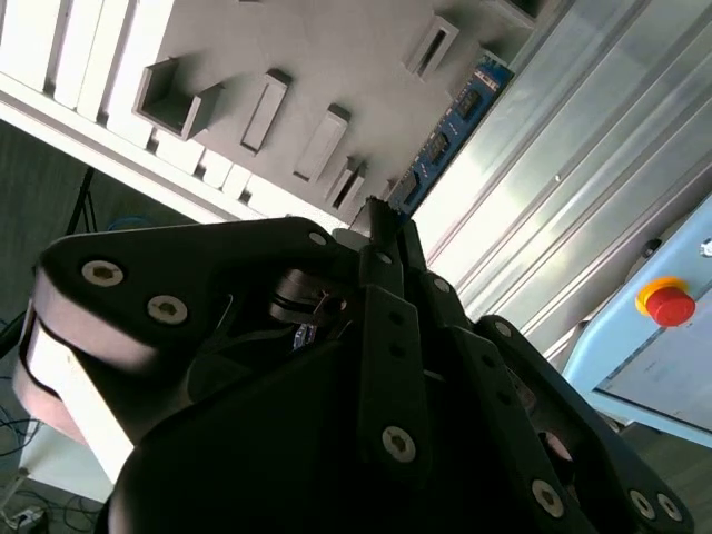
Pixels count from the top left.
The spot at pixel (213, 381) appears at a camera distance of 8.0 centimetres.
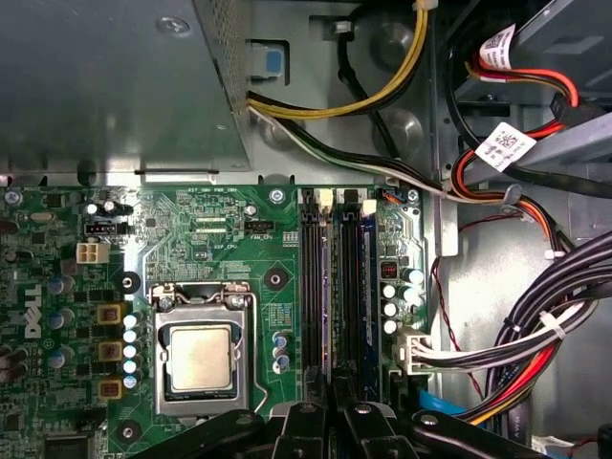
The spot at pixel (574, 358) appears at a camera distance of 22.9 centimetres.
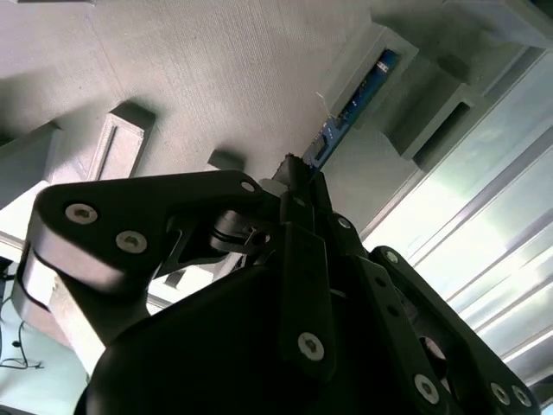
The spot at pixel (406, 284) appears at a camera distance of 11.4 centimetres.
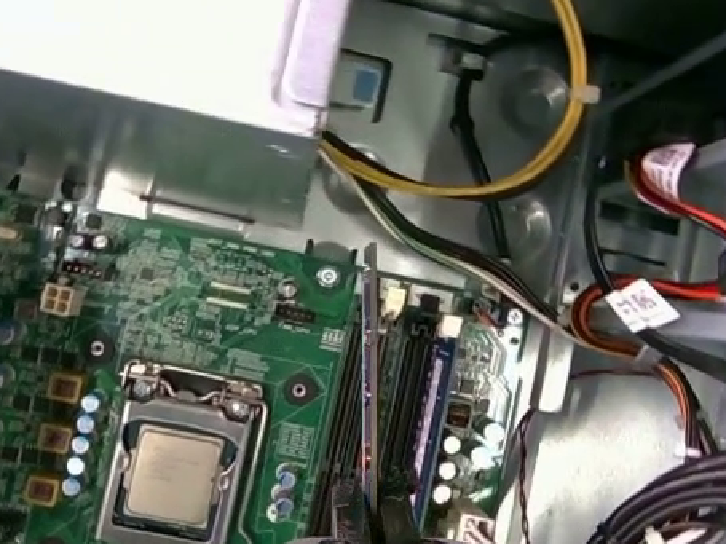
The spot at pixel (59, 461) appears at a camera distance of 22.3 centimetres.
